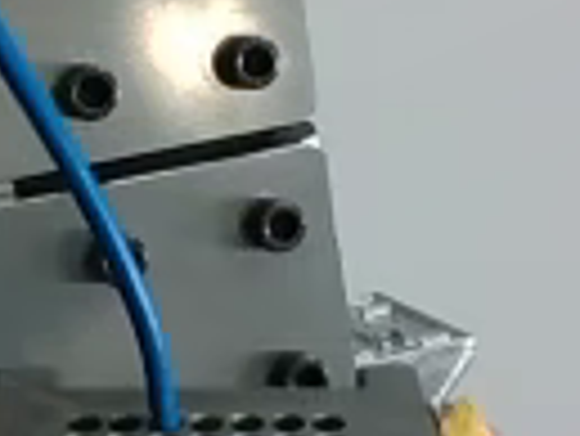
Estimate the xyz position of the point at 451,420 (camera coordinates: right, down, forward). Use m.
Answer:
(0.016, 0.020, 0.132)

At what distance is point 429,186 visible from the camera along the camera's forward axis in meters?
0.295

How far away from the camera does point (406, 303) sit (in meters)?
0.301

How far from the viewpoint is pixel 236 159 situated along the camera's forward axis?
0.244m

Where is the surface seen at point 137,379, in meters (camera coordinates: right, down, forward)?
(-0.028, 0.029, 0.241)

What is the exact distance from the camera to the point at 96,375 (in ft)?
0.783

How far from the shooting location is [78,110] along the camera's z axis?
229 millimetres

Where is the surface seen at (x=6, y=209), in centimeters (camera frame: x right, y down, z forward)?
(-4.9, -0.2, 23.0)

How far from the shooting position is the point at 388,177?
0.954 ft

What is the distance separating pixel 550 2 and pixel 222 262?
101 mm

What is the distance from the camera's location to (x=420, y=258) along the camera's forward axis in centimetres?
29.9

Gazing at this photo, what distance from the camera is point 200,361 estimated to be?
0.246 meters

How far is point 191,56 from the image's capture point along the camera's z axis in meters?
0.239
